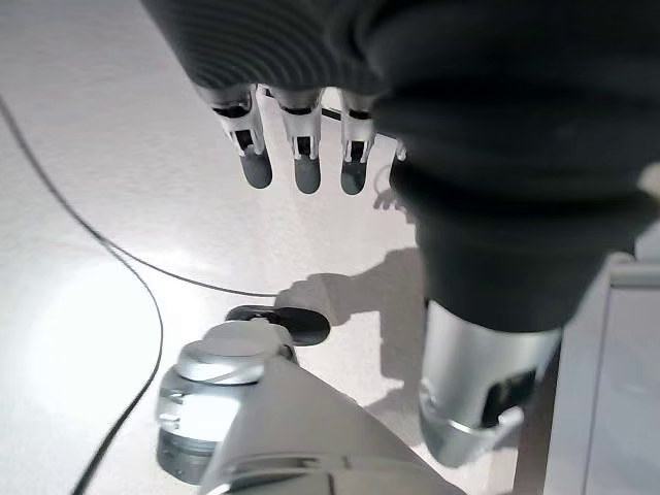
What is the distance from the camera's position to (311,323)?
615 millimetres

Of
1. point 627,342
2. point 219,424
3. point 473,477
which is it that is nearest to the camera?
point 219,424

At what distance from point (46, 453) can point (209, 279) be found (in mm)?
411

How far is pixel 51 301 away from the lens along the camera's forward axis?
1.859ft

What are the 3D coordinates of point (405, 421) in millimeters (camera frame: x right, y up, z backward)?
(170, -311, -664)

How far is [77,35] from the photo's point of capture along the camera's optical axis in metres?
0.591

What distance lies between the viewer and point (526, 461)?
67.4cm

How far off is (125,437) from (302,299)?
1.313 feet

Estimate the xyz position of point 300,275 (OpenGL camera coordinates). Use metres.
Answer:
(-0.049, -0.006, -0.636)

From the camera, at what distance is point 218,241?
60.6 cm

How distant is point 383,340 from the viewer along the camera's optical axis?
66.4 centimetres

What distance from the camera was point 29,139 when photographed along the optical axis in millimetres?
575

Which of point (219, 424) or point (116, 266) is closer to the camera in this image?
point (219, 424)

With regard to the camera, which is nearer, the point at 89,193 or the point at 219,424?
the point at 219,424

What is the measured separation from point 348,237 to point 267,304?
0.216 m

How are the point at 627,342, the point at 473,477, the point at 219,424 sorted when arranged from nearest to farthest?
the point at 219,424, the point at 627,342, the point at 473,477

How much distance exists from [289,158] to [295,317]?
0.322 m

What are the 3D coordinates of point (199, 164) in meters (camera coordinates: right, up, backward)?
(-0.239, 0.208, -0.608)

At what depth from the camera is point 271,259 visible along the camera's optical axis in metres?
0.625

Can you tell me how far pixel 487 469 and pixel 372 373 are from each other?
329 millimetres

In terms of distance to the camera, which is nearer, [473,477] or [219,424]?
[219,424]

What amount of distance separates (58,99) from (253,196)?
38.5 centimetres

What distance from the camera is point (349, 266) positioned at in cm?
65.8
